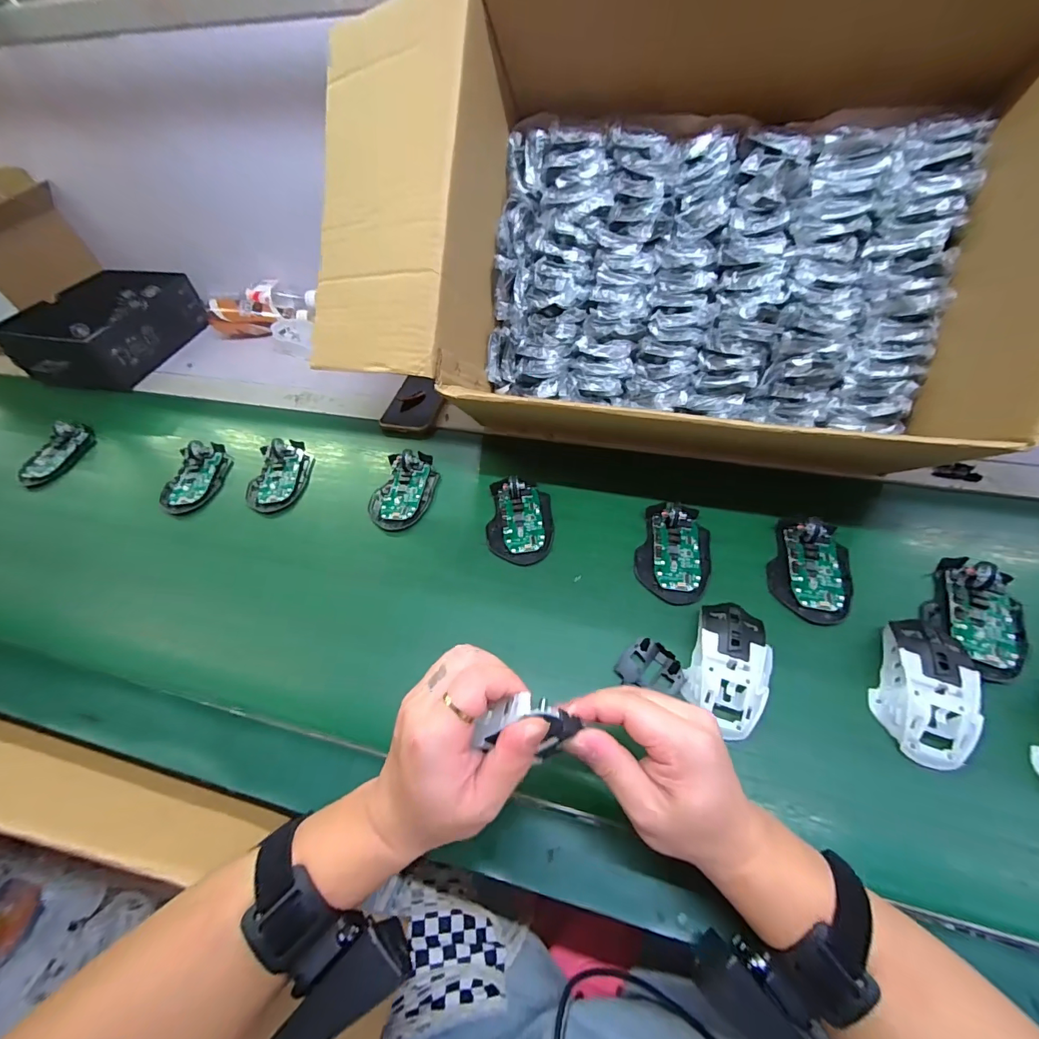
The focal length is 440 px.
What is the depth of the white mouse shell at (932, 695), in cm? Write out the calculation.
Opposite edges: (921, 620), (921, 766)
True size ≈ 11.9 cm
Size in the image = 766 - 620 = 146 px
Distance = focal length * true size / size in the image = 440 * 11.9 / 146 = 35.9 cm
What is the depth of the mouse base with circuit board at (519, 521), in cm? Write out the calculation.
Opposite edges: (517, 476), (517, 565)
True size ≈ 10.0 cm
Size in the image = 565 - 476 = 89 px
Distance = focal length * true size / size in the image = 440 * 10.0 / 89 = 49.4 cm
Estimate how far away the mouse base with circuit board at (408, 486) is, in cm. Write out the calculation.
Opposite edges: (420, 451), (387, 532)
True size ≈ 10.7 cm
Size in the image = sqrt((420 - 387)^2 + (532 - 451)^2) = 87 px
Distance = focal length * true size / size in the image = 440 * 10.7 / 87 = 54.1 cm
